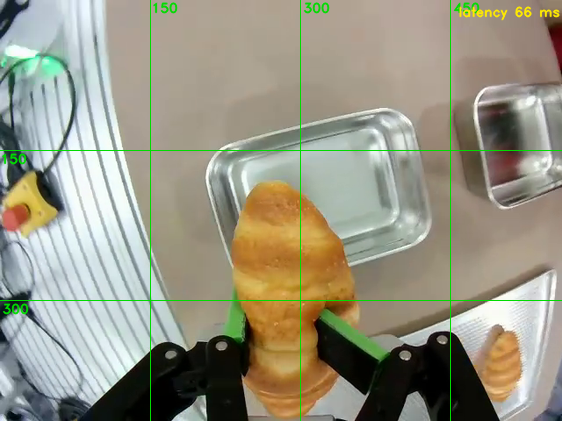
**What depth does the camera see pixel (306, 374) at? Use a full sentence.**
Along the camera's viewing axis, pixel (306, 374) is 117 millimeters out.

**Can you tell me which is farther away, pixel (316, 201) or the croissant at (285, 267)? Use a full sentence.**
In this photo, of pixel (316, 201) and the croissant at (285, 267), the more distant one is pixel (316, 201).

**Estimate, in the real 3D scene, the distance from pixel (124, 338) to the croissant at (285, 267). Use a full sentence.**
From pixel (124, 338) to the croissant at (285, 267) it is 509 millimeters.

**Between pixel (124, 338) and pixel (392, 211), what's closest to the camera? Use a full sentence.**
Of pixel (124, 338) and pixel (392, 211), nearest the camera position is pixel (392, 211).

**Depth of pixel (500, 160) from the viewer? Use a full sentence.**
Looking through the camera, pixel (500, 160) is about 318 millimeters away.

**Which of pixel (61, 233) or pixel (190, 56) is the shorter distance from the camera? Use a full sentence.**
Of pixel (61, 233) and pixel (190, 56), the shallower in depth is pixel (190, 56).

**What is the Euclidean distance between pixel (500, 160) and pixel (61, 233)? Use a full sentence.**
The distance from pixel (500, 160) to pixel (61, 233) is 660 millimeters.

